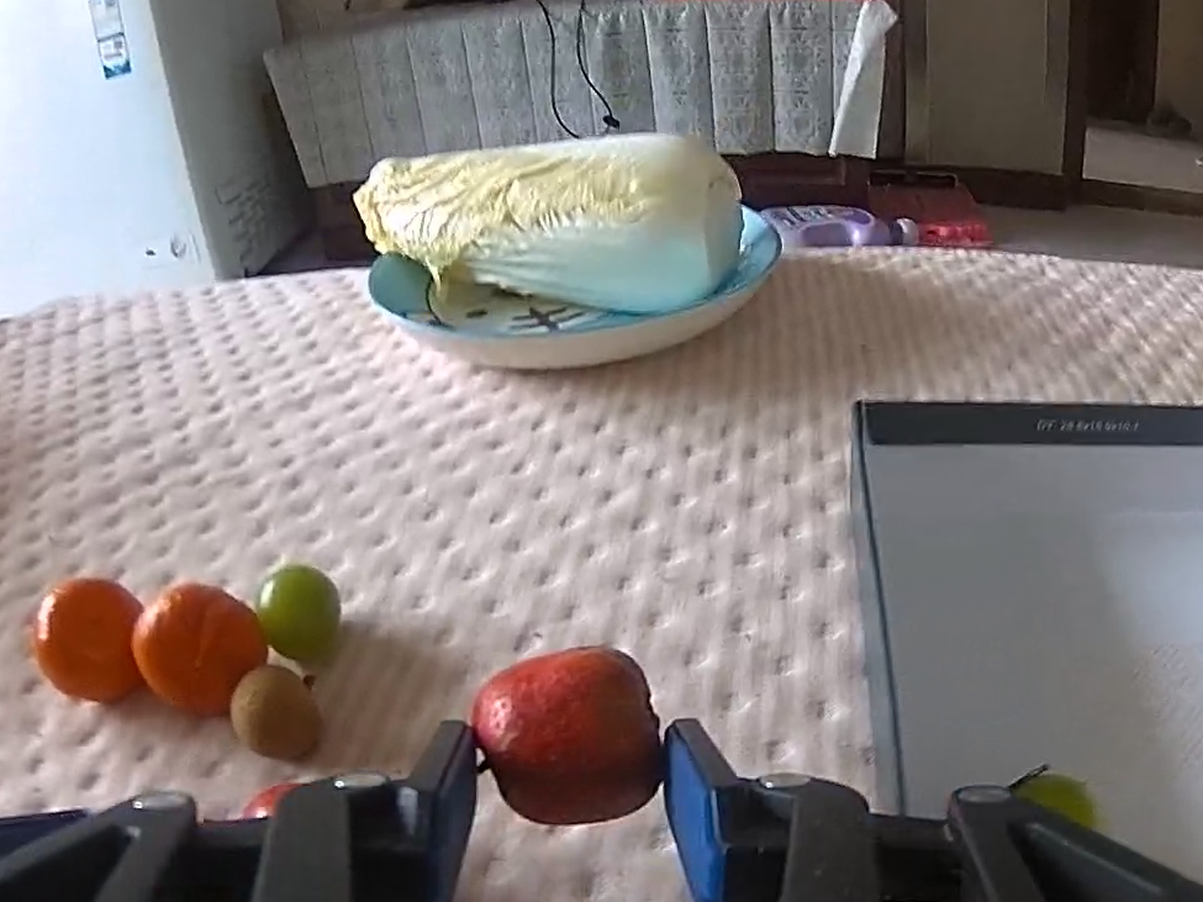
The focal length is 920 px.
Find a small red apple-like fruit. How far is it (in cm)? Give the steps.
Location: (569, 736)
Edges: (545, 654), (594, 824)
Size in pixels = √((594 - 545)² + (824 - 654)²) = 177 px
Physical size ≈ 2.7 cm
Distance = focal length · physical size / size in pixels = 920 · 2.7 / 177 = 14.0 cm
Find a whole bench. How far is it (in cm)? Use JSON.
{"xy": [550, 452], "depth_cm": 35.1}
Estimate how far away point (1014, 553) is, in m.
0.26
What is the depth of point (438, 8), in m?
1.77
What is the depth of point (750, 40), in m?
1.46
